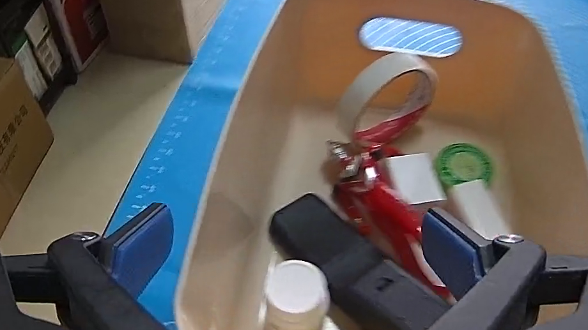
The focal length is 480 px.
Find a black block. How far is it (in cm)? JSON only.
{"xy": [332, 244], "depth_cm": 29.7}
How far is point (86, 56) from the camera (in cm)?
113.7
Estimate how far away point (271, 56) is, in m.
0.321
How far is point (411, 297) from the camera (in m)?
0.254
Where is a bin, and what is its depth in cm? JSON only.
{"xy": [234, 129], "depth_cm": 26.0}
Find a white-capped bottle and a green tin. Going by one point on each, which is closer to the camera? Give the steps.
White-capped bottle: at (295, 295), depth ~ 23.5 cm
Green tin: at (463, 161), depth ~ 34.9 cm
Comparison: 23.5 < 34.9
Closer: white-capped bottle
